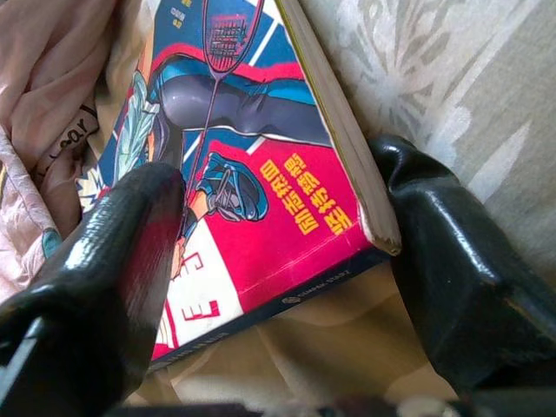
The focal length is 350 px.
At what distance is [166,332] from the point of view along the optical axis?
0.136 meters

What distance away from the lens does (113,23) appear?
28.2 centimetres

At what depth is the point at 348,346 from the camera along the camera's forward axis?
10.3 centimetres

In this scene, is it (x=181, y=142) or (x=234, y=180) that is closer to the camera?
(x=234, y=180)

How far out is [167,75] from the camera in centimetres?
16.5

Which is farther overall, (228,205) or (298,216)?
(228,205)

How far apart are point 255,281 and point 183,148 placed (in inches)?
2.89

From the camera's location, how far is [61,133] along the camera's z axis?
30.5 cm

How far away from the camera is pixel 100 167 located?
0.241 m

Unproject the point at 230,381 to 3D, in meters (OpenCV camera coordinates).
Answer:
(-0.017, 0.070, 0.137)

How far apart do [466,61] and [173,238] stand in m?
0.085

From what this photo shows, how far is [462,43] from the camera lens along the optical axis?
0.274 ft

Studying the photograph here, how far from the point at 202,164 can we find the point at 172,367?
0.316 ft

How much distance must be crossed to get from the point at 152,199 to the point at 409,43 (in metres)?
0.079

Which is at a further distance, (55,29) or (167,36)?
(55,29)

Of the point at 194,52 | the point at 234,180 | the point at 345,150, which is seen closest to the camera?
the point at 345,150

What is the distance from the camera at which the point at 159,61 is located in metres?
0.172

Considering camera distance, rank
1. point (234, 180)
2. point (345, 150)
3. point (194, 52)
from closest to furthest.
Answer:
point (345, 150), point (234, 180), point (194, 52)

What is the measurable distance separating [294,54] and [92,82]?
26.4cm

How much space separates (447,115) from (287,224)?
4.9cm

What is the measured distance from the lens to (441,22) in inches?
3.43

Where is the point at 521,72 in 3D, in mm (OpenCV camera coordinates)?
(54, -29, 74)

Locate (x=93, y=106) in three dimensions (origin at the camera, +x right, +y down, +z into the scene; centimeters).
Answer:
(-15.7, -8.6, 30.1)
